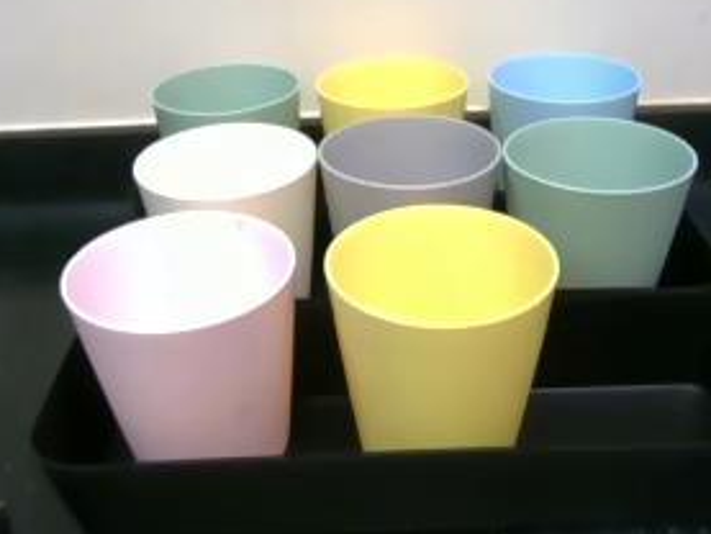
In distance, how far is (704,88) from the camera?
50.0cm

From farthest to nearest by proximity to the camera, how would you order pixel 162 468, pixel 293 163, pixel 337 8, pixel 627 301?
pixel 337 8 → pixel 293 163 → pixel 627 301 → pixel 162 468

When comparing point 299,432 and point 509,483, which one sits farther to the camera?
point 299,432

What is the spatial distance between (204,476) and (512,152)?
21.5cm

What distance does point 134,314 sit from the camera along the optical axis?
298 mm

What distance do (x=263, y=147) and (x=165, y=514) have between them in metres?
0.191

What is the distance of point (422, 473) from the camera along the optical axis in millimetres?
263

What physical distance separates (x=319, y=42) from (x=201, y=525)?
315 mm

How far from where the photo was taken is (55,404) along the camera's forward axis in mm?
291

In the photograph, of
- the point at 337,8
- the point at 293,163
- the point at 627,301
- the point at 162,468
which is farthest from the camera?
the point at 337,8

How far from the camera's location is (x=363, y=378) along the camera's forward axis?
0.264 metres

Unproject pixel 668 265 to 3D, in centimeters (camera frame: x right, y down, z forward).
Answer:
(14.6, 0.0, 38.5)

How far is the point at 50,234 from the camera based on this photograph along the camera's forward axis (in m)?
0.494

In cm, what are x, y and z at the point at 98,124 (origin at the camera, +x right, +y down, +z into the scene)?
(-15.8, -8.7, 51.9)

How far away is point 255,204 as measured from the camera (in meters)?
0.342

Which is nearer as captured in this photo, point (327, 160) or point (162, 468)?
point (162, 468)

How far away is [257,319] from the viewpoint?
264mm

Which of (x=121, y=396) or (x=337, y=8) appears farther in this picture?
(x=337, y=8)

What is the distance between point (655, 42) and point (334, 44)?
7.42 inches

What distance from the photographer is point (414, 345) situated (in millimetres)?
240

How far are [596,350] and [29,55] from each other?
0.373m

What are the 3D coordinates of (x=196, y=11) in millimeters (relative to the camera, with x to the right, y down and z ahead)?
(-93, -148, 492)

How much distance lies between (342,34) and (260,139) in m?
0.127
